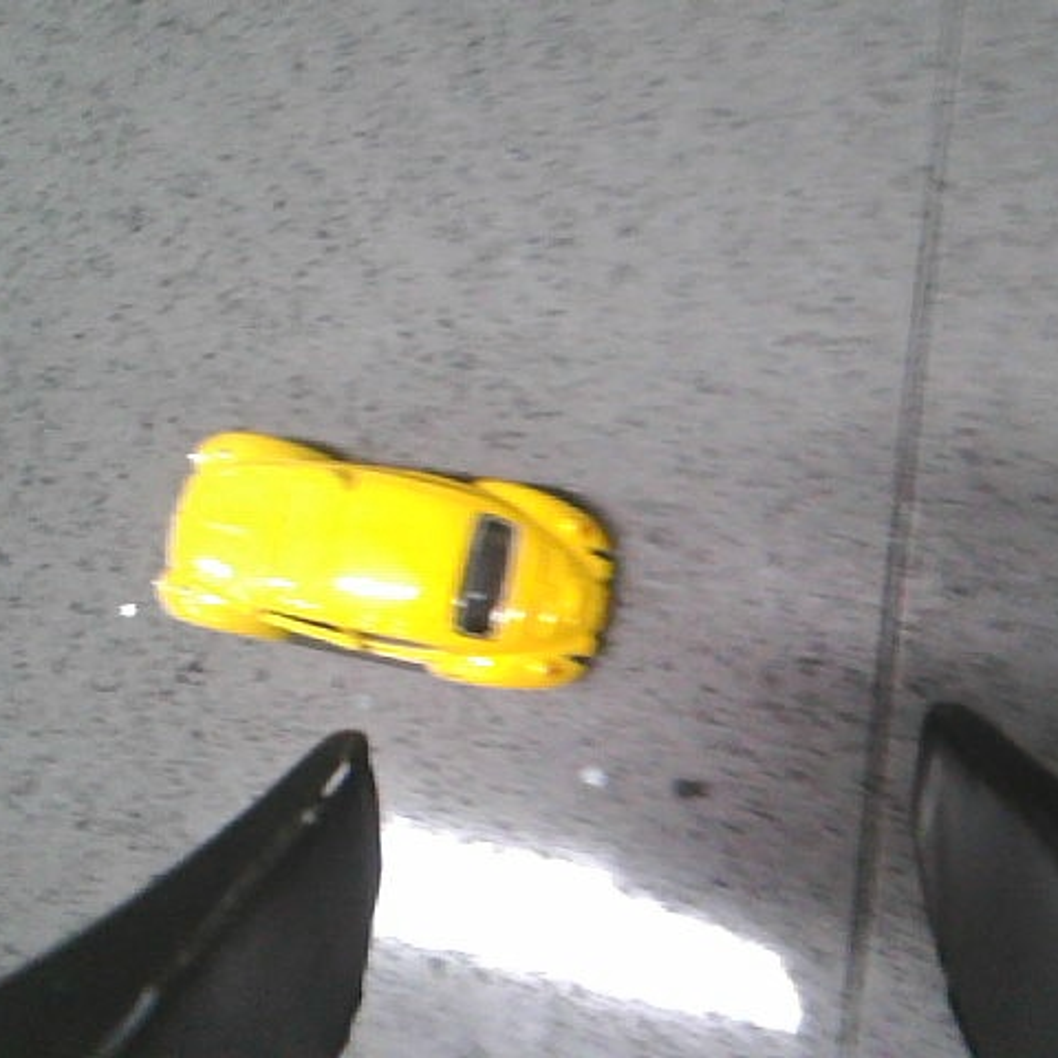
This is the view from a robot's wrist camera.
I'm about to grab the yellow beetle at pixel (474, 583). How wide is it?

The yellow beetle at pixel (474, 583) has a width of 4.2 centimeters.

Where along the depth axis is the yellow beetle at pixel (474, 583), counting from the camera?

Measured from the camera, the yellow beetle at pixel (474, 583) is 23.3 centimeters away.

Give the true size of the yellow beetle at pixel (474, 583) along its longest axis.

Judging from the image, the yellow beetle at pixel (474, 583) is about 10.3 centimeters long.

